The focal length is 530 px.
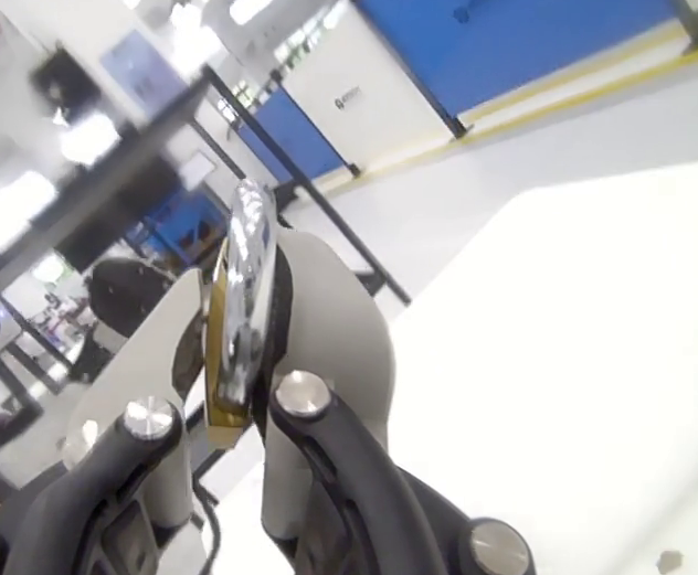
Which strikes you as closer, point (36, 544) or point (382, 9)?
point (36, 544)

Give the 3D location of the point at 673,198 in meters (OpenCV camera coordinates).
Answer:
(0.286, -0.080, 0.522)

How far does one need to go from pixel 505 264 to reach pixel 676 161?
4.680 feet

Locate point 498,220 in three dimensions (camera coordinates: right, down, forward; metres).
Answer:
(0.188, -0.086, 0.724)

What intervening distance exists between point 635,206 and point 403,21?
9.635ft

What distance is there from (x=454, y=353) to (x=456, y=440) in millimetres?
116

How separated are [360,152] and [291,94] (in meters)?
0.755

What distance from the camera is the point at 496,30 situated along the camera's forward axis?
2.797 meters

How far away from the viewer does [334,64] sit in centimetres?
377.4

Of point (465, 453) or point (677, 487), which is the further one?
point (465, 453)

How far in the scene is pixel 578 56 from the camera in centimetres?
265.0

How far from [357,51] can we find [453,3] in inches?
34.01

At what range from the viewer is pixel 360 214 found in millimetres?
3919

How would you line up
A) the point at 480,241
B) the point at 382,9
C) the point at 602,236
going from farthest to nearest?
the point at 382,9 > the point at 480,241 > the point at 602,236

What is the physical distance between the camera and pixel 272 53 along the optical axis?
227.29 inches

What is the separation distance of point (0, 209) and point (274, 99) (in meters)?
3.126

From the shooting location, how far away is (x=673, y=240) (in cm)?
48.0

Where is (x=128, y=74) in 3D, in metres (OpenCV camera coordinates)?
(-1.372, -1.350, 3.130)

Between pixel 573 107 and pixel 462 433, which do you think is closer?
pixel 462 433

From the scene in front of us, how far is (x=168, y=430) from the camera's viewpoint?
3.20 inches

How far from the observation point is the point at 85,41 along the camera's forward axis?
298.3 centimetres

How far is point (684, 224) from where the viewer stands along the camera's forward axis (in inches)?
19.15

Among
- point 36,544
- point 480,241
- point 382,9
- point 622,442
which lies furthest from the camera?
point 382,9
